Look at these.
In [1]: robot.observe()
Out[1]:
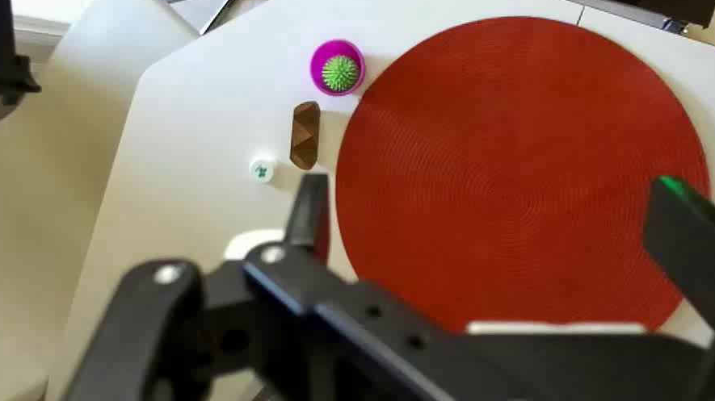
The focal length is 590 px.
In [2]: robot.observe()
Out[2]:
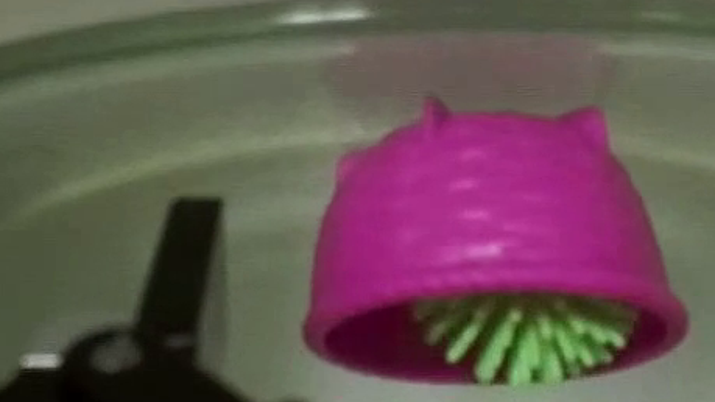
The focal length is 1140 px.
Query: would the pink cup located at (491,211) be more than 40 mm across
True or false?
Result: true
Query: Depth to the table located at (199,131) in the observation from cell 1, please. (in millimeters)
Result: The z-distance from the camera to the table located at (199,131) in the observation from cell 1 is 689 mm.
